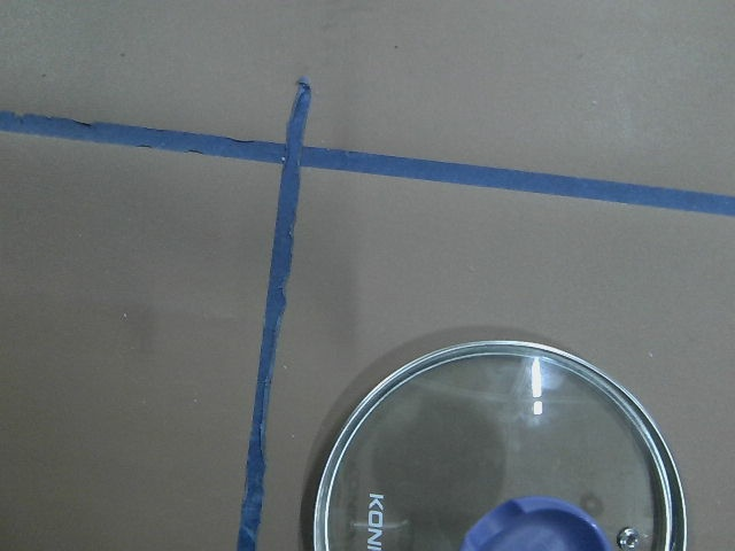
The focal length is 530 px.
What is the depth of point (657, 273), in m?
0.26
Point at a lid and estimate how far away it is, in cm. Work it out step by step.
Pixel: (478, 427)
Opposite edges: (334, 445), (665, 445)
Apparent span = 665 - 334 = 331 px
Physical span ~ 15.9 cm
Distance from the camera = focal length * physical span / apparent span = 530 * 15.9 / 331 = 25.5 cm
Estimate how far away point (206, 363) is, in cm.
25.6
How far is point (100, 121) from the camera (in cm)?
25.8
